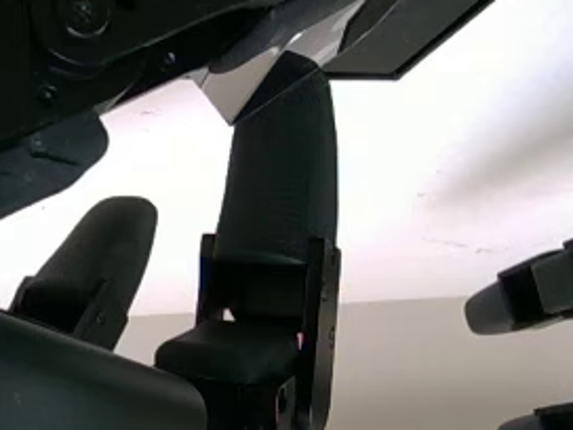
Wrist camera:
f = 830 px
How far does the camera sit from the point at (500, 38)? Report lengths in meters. Roughly 0.28 m
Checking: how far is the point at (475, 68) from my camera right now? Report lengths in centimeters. Roughly 30 cm
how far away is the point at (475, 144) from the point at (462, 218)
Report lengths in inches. Roughly 5 in
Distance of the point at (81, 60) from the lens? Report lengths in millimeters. Roughly 77 mm
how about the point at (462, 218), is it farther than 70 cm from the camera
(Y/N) N
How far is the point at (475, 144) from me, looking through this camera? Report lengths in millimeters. Roughly 380 mm
